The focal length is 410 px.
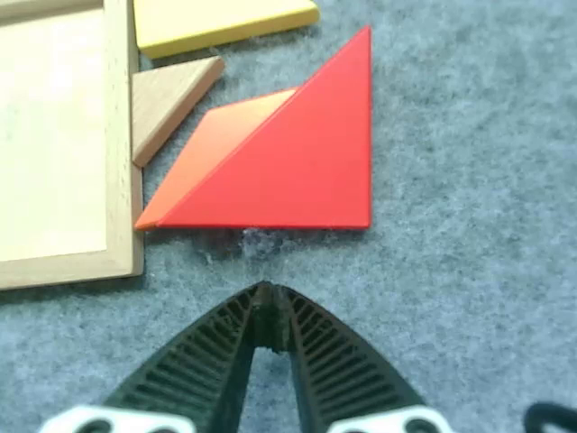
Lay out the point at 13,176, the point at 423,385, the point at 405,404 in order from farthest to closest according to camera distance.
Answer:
1. the point at 13,176
2. the point at 423,385
3. the point at 405,404

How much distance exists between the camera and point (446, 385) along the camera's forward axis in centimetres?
12.4

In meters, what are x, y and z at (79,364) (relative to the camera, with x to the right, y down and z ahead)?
(-0.075, 0.050, 0.139)

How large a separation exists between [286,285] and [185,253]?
0.037m

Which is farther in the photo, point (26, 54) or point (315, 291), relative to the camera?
point (26, 54)

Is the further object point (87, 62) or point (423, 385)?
point (87, 62)

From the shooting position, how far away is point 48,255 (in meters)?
0.143

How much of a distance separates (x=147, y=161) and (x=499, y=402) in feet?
0.452

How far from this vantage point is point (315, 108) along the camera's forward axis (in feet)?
0.422

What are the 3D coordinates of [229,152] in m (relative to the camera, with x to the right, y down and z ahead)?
(-0.023, -0.021, 0.133)

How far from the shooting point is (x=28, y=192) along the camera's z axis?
148mm

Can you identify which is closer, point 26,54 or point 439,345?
point 439,345

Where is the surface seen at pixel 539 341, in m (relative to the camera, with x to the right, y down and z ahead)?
(0.072, 0.037, 0.123)

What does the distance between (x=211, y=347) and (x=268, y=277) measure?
0.044 metres

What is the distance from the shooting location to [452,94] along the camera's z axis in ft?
0.456

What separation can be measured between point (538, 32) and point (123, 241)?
15.6 centimetres

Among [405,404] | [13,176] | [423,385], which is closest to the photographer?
[405,404]

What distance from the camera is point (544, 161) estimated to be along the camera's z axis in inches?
5.17

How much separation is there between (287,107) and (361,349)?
0.249ft

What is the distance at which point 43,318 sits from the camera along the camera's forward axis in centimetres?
14.3

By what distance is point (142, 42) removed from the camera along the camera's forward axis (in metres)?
0.147

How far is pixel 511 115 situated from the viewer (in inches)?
5.32

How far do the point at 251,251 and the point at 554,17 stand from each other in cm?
13.1
